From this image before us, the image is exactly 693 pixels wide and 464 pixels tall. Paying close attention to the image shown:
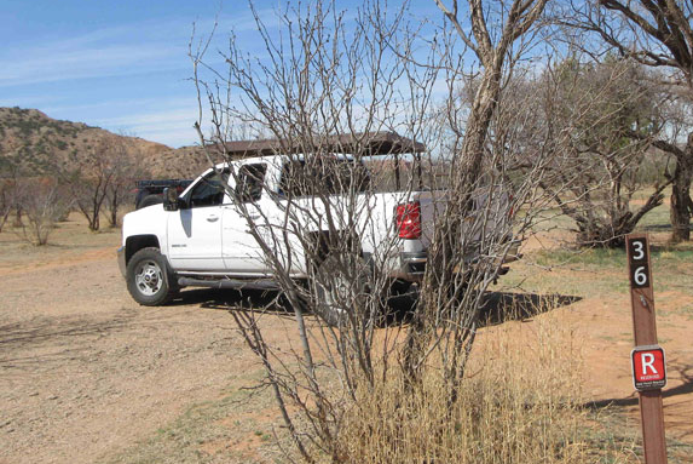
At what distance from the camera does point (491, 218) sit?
4.21 m

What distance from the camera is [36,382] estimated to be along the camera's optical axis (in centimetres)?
676

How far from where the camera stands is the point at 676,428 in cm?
495

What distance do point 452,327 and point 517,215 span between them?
29.3 inches

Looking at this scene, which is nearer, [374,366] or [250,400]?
[374,366]

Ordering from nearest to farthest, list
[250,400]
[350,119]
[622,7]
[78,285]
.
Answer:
[350,119]
[250,400]
[622,7]
[78,285]

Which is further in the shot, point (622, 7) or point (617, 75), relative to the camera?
point (622, 7)

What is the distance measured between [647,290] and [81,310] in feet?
29.8

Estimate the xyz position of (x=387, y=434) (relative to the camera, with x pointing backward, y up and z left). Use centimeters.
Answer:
(-366, -103, -21)

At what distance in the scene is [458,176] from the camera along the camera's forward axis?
4.16m

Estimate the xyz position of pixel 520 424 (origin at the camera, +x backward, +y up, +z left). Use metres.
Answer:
(-3.63, -0.97, -0.88)

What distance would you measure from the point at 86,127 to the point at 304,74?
7548cm

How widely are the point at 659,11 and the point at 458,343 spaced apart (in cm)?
621

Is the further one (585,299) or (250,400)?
(585,299)

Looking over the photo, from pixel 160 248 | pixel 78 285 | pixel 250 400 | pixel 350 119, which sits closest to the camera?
pixel 350 119

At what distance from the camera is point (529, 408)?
4001mm

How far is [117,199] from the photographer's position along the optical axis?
34684 millimetres

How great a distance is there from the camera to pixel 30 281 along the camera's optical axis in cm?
1407

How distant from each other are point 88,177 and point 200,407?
119 ft

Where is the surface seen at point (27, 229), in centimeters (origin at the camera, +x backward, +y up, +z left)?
(-3089, 10, 1368)

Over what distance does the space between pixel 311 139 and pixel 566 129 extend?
1384 mm

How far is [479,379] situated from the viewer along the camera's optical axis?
437cm

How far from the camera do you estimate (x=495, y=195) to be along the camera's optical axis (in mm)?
4057
